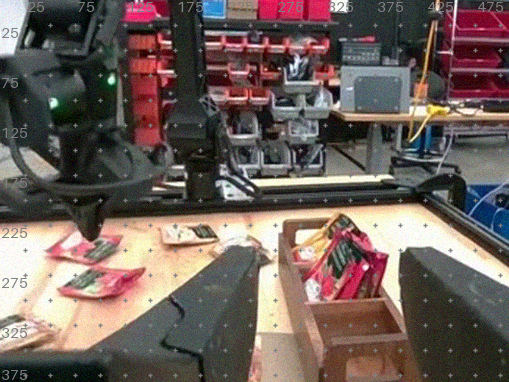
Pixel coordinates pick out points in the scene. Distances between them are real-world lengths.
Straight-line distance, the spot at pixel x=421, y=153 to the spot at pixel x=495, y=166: 2.8 feet.
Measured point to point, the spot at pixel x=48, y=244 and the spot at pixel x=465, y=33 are 11.5 feet apart.
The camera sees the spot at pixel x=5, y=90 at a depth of 1.3 feet.
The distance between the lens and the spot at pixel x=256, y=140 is 6.7 feet.
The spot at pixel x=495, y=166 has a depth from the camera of 12.0 feet.
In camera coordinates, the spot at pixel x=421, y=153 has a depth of 10.7 feet.
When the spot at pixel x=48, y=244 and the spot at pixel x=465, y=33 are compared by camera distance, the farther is the spot at pixel x=465, y=33.
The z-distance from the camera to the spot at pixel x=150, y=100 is 7.8 feet.
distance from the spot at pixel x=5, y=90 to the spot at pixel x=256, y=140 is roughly 5.5 feet
